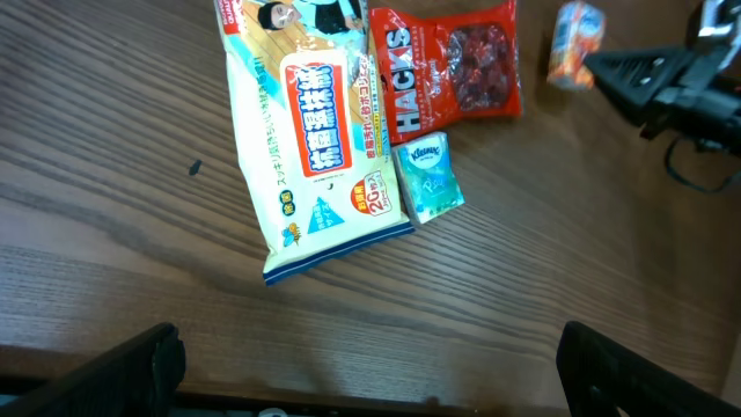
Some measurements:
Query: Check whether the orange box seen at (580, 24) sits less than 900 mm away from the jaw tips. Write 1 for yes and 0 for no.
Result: 1
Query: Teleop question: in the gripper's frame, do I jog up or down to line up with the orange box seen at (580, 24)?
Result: up
